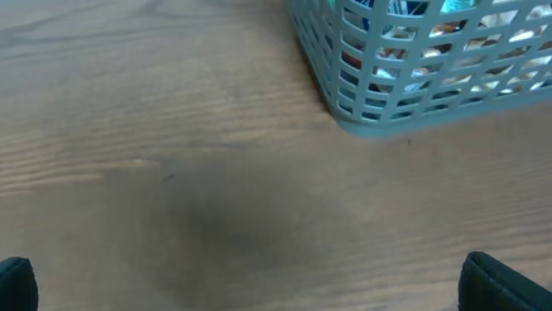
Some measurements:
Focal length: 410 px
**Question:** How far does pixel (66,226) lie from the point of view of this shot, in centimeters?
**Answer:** Roughly 38.1 cm.

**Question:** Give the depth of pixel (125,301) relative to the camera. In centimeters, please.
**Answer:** 34.8 cm or so.

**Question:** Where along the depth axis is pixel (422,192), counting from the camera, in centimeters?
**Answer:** About 40.8 cm.

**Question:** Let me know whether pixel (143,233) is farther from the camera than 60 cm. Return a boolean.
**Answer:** False

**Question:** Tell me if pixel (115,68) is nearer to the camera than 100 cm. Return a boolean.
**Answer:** True

